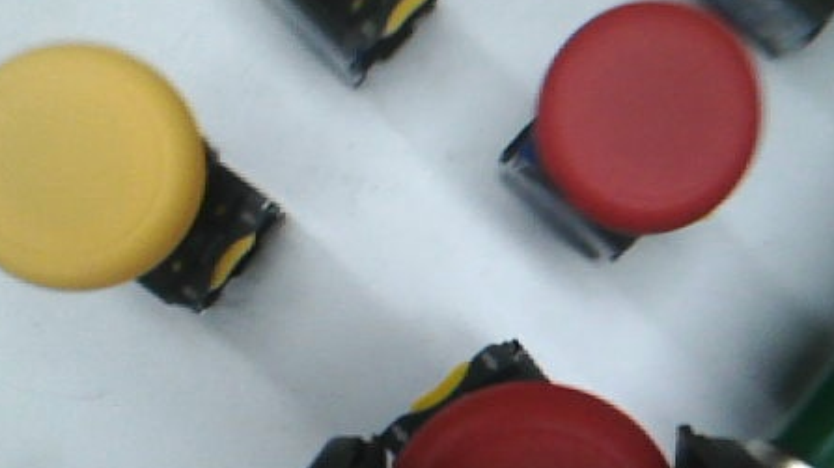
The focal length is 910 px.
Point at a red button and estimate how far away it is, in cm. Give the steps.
Pixel: (646, 127)
Endpoints: (566, 199), (732, 32)
Size in pixels = √((732 − 566)² + (199 − 32)²) = 235 px
Real size ≈ 3.9 cm
Depth = focal length × real size ÷ size in pixels = 910 × 3.9 ÷ 235 = 15.1 cm
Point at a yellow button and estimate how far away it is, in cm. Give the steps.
Pixel: (73, 150)
Endpoints: (76, 45), (76, 288)
Size in pixels = 288 − 45 = 243 px
Real size ≈ 3.8 cm
Depth = focal length × real size ÷ size in pixels = 910 × 3.8 ÷ 243 = 14.2 cm
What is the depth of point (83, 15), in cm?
21.7
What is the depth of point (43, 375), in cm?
21.3
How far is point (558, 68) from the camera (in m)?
0.15
